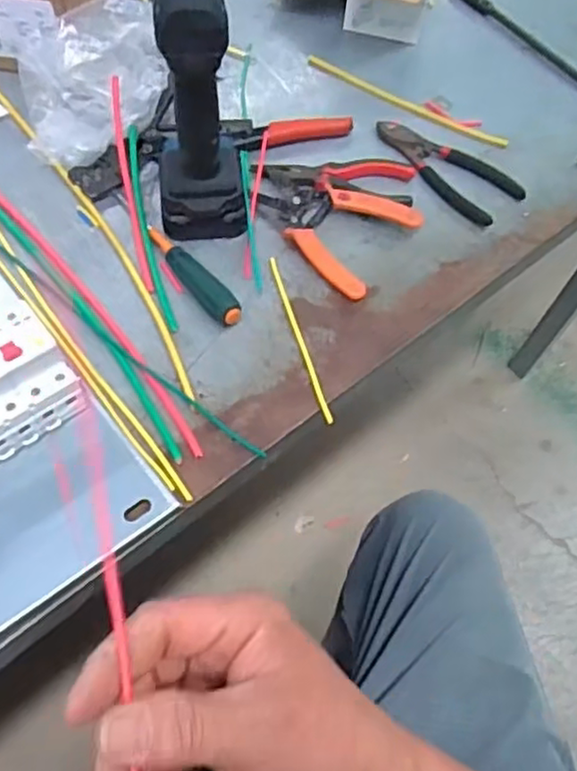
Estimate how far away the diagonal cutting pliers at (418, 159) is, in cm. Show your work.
Edge pixels: (376, 124), (525, 197)
Physical span across the line of sight ≈ 16.2 cm
Span in the image = sqrt((525 - 376)^2 + (197 - 124)^2) = 166 px
Focal length ≈ 680 px
Depth = focal length * physical span / span in the image = 680 * 16.2 / 166 = 66.4 cm
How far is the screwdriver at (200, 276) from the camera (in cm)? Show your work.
Edge pixels: (148, 230), (239, 321)
Physical span across the line of sight ≈ 10.7 cm
Span in the image = sqrt((239 - 148)^2 + (321 - 230)^2) = 129 px
Depth = focal length * physical span / span in the image = 680 * 10.7 / 129 = 56.4 cm
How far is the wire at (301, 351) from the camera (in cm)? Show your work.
Edge pixels: (270, 257), (330, 425)
Physical span across the line of sight ≈ 14.5 cm
Span in the image = sqrt((330 - 270)^2 + (425 - 257)^2) = 178 px
Depth = focal length * physical span / span in the image = 680 * 14.5 / 178 = 55.4 cm
